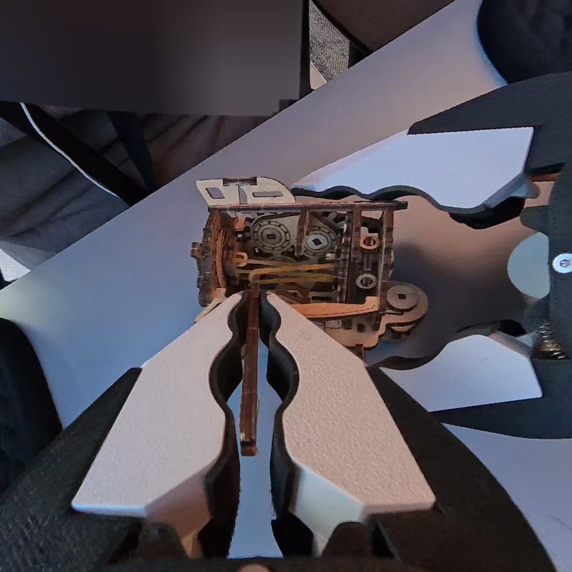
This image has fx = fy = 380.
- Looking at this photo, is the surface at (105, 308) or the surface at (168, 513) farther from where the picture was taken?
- The surface at (105, 308)
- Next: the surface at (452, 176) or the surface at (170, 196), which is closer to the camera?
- The surface at (452, 176)
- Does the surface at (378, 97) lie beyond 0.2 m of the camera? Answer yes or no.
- Yes
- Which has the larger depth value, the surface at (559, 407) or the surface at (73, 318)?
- The surface at (73, 318)
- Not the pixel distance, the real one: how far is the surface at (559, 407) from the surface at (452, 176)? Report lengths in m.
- ~0.083 m
